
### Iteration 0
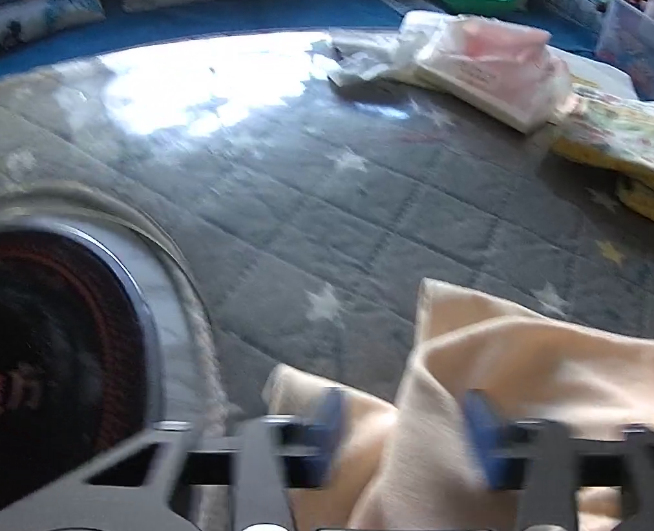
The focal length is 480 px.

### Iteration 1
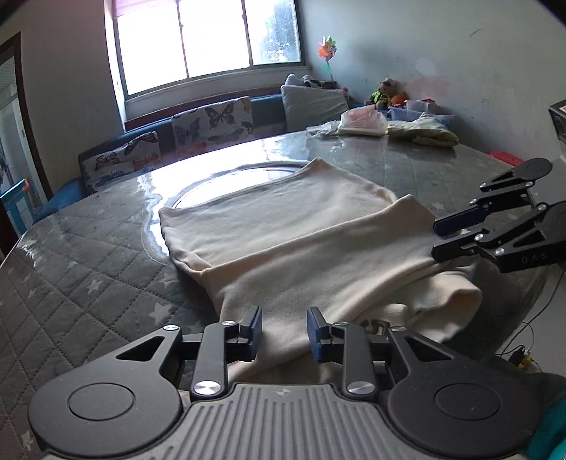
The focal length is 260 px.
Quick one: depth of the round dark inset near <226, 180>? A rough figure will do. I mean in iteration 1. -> 459 mm
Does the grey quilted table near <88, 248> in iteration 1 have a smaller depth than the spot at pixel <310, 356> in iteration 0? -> Nope
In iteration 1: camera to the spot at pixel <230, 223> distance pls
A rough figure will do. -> 324 mm
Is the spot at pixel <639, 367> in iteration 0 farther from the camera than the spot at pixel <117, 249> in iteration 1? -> Nope
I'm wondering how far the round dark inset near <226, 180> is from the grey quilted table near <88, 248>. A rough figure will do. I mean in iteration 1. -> 268 mm
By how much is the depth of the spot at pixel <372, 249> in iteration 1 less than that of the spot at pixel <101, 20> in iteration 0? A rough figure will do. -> 1037 mm
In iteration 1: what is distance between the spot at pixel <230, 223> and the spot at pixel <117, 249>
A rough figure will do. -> 163 mm
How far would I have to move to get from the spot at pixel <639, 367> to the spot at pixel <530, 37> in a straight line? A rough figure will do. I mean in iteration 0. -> 276 mm
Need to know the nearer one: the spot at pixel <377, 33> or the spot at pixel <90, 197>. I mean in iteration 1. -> The spot at pixel <90, 197>
